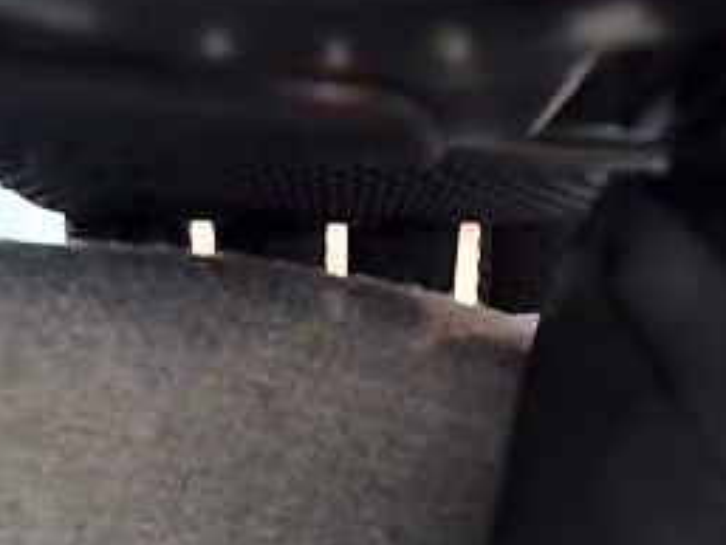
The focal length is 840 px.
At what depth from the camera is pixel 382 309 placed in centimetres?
7.4

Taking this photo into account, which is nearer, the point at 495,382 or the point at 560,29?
the point at 560,29

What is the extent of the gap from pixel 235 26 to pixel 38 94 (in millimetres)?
16

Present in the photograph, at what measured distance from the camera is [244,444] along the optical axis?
0.069 metres

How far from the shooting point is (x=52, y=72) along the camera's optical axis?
5.7 centimetres

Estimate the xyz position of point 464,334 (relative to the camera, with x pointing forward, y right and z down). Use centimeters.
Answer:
(7.4, 0.9, 0.6)

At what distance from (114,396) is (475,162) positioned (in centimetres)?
3.4

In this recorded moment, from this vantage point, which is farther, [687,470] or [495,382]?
[495,382]

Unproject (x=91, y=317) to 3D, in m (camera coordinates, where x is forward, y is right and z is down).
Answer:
(0.068, -0.022, 0.004)

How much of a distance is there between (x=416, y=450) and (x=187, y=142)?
32 mm

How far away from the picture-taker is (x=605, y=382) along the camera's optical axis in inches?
2.17

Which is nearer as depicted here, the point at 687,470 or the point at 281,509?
the point at 687,470

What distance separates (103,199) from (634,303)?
5.1 cm

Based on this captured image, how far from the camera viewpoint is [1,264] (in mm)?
68

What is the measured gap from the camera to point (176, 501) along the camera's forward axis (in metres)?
0.068

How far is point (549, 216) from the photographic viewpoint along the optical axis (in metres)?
0.080

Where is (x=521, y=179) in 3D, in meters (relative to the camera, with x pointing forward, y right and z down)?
(0.070, 0.013, -0.007)

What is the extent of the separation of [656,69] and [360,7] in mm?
19

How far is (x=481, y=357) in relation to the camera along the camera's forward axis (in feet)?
0.241

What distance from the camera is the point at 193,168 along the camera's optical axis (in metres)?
0.070
